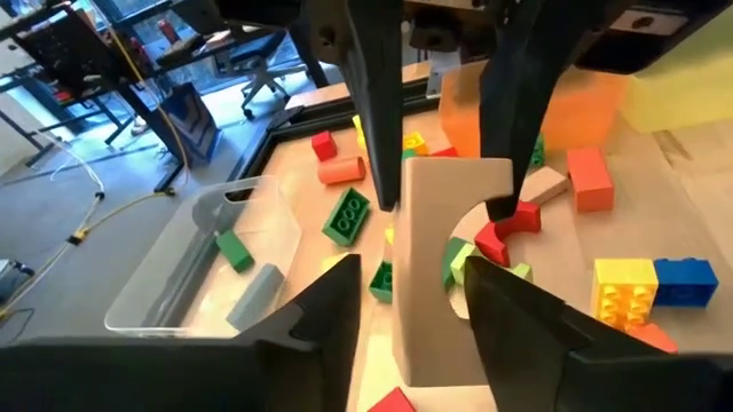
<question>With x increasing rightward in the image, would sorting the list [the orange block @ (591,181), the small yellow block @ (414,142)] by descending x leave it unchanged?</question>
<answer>Yes.</answer>
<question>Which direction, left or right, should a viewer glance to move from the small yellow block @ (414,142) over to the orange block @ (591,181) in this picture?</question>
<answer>Right.</answer>
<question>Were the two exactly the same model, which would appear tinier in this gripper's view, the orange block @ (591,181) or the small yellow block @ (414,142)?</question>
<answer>The small yellow block.</answer>
